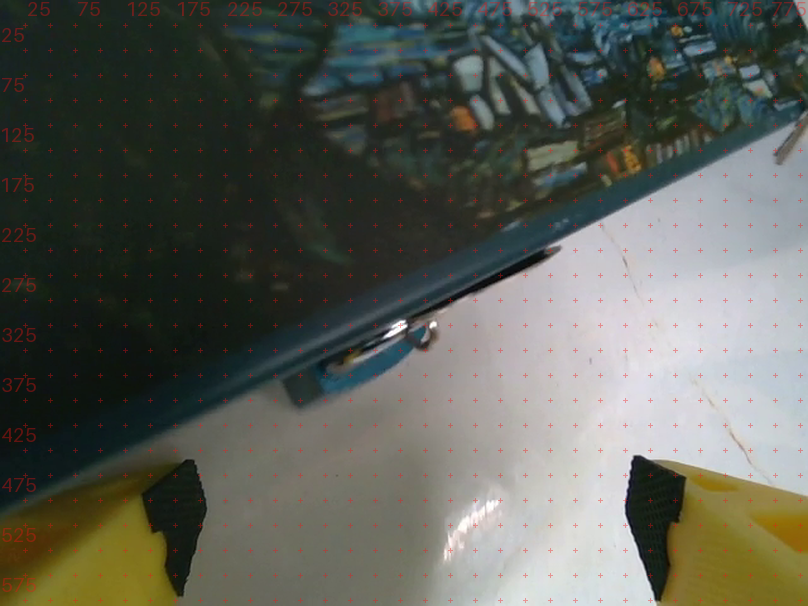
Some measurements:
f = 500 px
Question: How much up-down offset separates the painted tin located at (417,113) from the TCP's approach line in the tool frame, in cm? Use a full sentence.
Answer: Viewed through the wrist-mounted camera, the painted tin located at (417,113) is displaced vertically from the gripper's boresight by 6.8 cm up.

